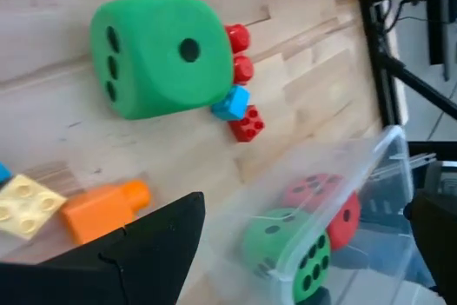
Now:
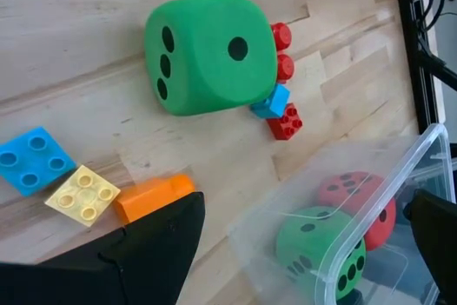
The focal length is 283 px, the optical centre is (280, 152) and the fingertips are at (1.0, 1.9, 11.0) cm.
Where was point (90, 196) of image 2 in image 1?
[30, 207]
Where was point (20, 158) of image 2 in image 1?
out of view
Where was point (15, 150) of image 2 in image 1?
out of view
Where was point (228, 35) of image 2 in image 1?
[179, 36]
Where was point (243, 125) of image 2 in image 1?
[203, 128]
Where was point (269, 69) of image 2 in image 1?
[225, 71]
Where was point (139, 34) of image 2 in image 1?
[84, 34]
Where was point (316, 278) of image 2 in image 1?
[273, 277]
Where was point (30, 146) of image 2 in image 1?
out of view
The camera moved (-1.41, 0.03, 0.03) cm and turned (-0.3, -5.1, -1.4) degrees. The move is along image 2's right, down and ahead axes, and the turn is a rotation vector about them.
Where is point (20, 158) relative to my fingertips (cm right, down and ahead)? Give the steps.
Same point in image 1: out of view, so can't triangulate
Depth ~ 16.7 cm
Right of the camera ~ -15.6 cm
Down from the camera ~ 0.4 cm
Offset = (right, down, depth) - fingertips = (-15.6, 0.4, 16.7) - (1.0, 1.9, 11.0) = (-16.6, -1.5, 5.7) cm
Would the fingertips close on that exact spot? no
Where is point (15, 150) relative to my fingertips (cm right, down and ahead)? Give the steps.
Same point in image 1: out of view, so can't triangulate
Depth ~ 16.6 cm
Right of the camera ~ -15.8 cm
Down from the camera ~ -0.1 cm
Offset = (right, down, depth) - fingertips = (-15.8, -0.1, 16.6) - (1.0, 1.9, 11.0) = (-16.8, -2.0, 5.6) cm
Would the fingertips close on that exact spot? no
